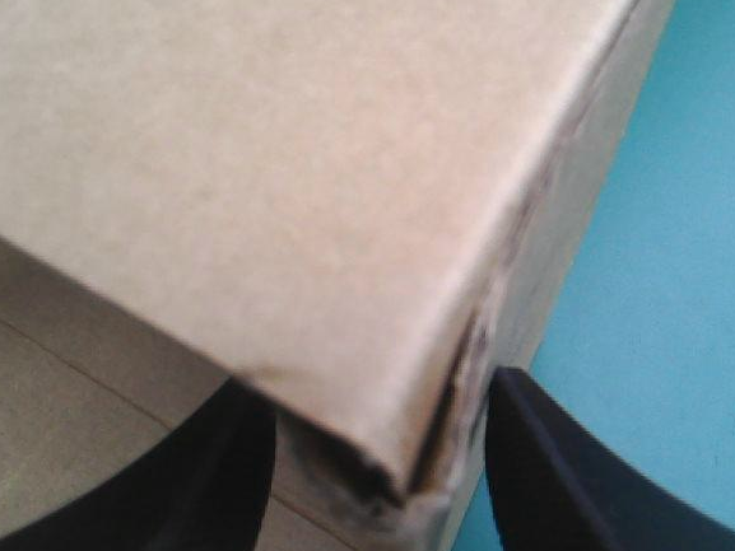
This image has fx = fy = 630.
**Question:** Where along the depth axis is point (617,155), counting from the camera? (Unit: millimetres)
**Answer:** 275 mm from the camera.

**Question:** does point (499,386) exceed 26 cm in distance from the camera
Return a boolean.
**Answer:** False

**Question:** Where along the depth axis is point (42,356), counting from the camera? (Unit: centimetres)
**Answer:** Roughly 26.7 cm.

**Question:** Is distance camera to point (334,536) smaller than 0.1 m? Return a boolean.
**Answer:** False

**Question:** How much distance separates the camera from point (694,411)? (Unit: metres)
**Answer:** The camera is 0.232 m from point (694,411).

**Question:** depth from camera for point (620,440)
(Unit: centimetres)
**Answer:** It's about 23.0 cm away.

